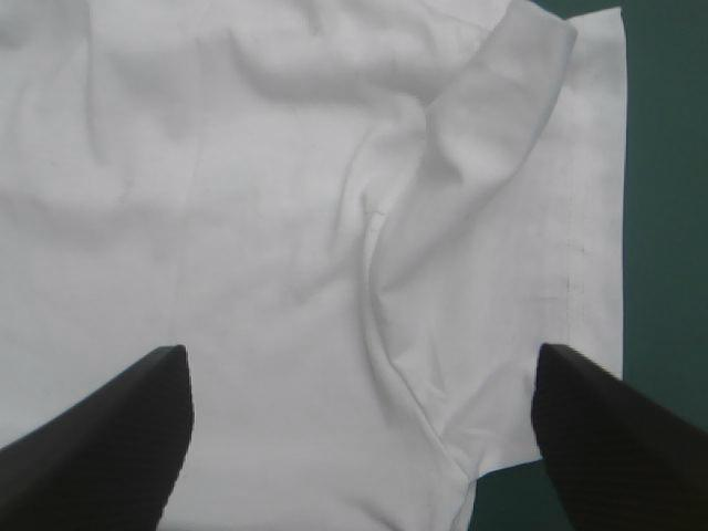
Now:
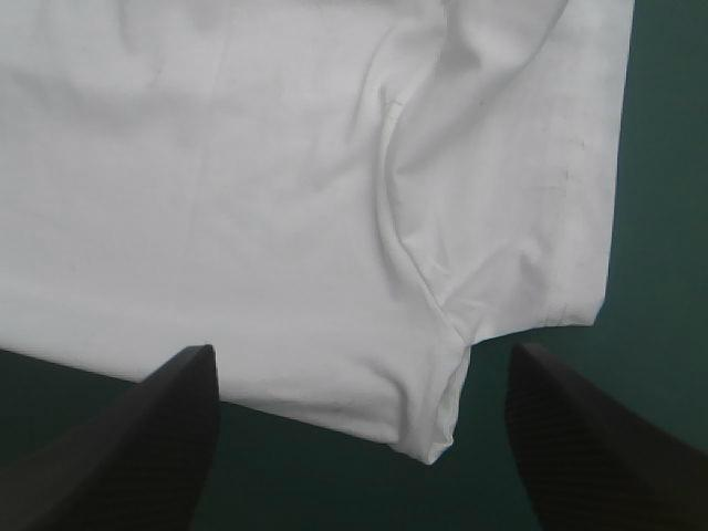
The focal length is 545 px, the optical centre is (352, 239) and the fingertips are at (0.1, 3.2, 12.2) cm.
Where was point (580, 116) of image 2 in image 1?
[578, 220]
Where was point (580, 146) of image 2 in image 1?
[580, 252]
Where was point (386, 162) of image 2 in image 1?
[370, 276]
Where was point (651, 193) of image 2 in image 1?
[663, 302]
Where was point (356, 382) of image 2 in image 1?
[349, 527]
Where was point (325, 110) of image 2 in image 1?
[305, 218]
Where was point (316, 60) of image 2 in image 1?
[293, 166]
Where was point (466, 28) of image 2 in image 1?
[445, 139]
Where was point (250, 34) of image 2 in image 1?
[224, 141]
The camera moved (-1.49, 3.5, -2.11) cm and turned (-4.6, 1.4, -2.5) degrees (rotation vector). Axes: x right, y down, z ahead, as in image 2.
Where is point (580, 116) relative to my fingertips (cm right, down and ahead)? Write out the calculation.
In image 1: (578, 220)
Lens distortion: small
Without the rotation = (578, 220) rotated by (4.6, -1.4, 2.5) degrees = (565, 186)
Parallax in y = 186 - 116 = 70 px
Pixels from centre = 186 - 239 = -53 px
Depth = (focal length * move down - pixels from centre * move ahead) / parallax = (545 * 3.5 - (-53) * (-2.11)) / 70 = (1907.5 - 111.83) / 70 = 1795.67 / 70 = 25.7 cm
Right of the camera: about 10.6 cm
Down from the camera: about -5.7 cm
Offset = (right, down, depth) - fingertips = (10.6, -5.7, 25.7) - (0.1, 3.2, 12.2) = (10.5, -8.9, 13.5) cm
Would the fingertips close on that exact spot? no
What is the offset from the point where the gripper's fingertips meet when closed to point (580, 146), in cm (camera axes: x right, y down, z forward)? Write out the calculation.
In image 1: (580, 252)
Lens distortion: small
Without the rotation = (580, 252) rotated by (4.6, -1.4, 2.5) degrees = (565, 218)
Parallax in y = 218 - 146 = 72 px
Pixels from centre = 218 - 239 = -21 px
Depth = (focal length * move down - pixels from centre * move ahead) / parallax = (545 * 3.5 - (-21) * (-2.11)) / 72 = (1907.5 - 44.31) / 72 = 1863.19 / 72 = 25.9 cm
Right of the camera: about 10.7 cm
Down from the camera: about -4.4 cm
Offset = (right, down, depth) - fingertips = (10.7, -4.4, 25.9) - (0.1, 3.2, 12.2) = (10.6, -7.6, 13.7) cm
Would the fingertips close on that exact spot? no
